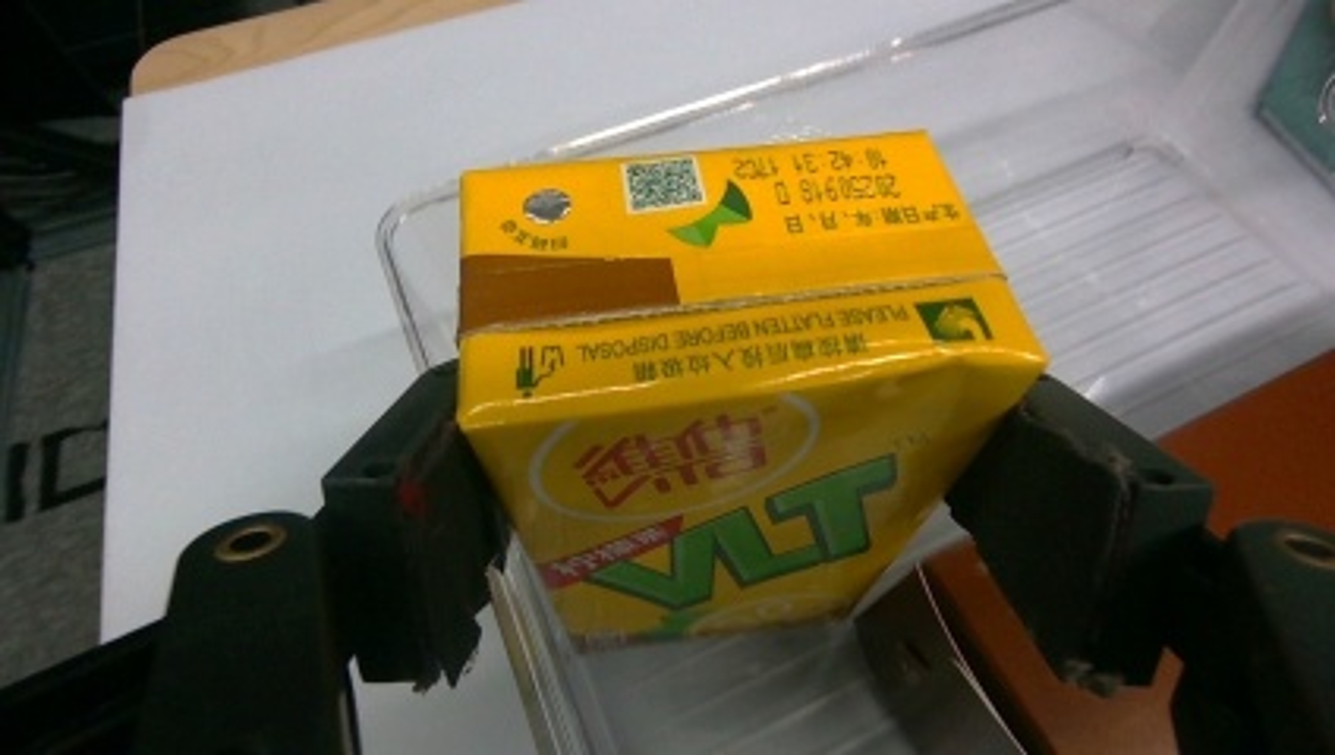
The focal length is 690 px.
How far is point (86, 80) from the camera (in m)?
1.130
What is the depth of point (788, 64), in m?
0.279
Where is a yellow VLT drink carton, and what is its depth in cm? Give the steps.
Position in the image: (754, 357)
Opposite edges: (460, 413), (1043, 363)
Apparent size = √((1043 - 460)² + (413 - 363)²) = 585 px
True size ≈ 6.0 cm
Depth = focal length × true size / apparent size = 690 × 6.0 / 585 = 7.1 cm
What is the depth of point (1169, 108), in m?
0.258
